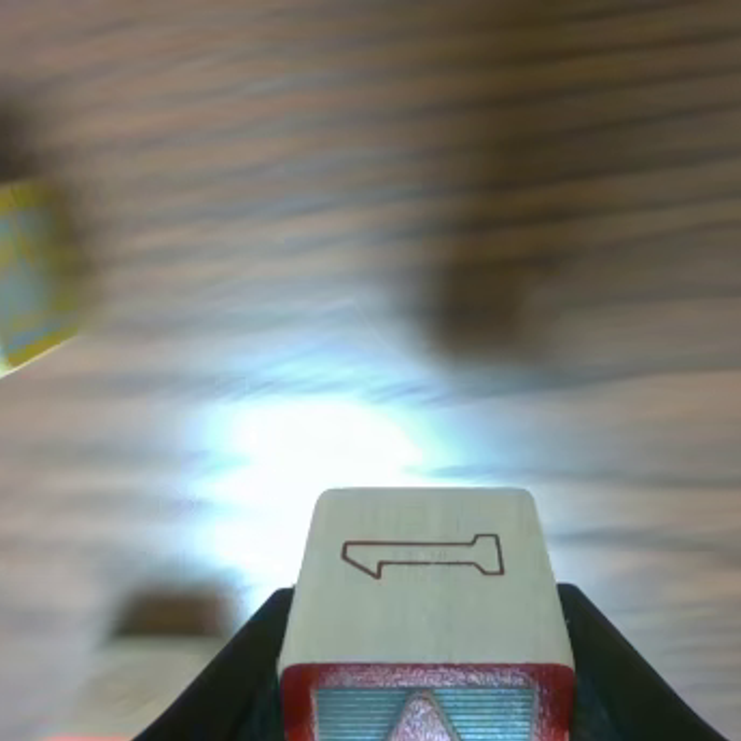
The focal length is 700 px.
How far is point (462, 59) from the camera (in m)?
0.11
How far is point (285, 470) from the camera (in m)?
0.15
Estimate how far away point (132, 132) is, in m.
0.12
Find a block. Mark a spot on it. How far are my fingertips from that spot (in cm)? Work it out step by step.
Where the fingertips would meet: at (414, 641), depth ≈ 9.5 cm
Block: at (425, 658), depth ≈ 6.7 cm
Forward = object depth − fingertip depth = 6.7 − 9.5 = -2.8 cm
Right of the fingertips ≈ 0.1 cm
Down from the fingertips ≈ -0.9 cm
Distance = √(forward² + right² + down²) = √((-2.8)² + 0.1² + (-0.9)²) = 2.9 cm
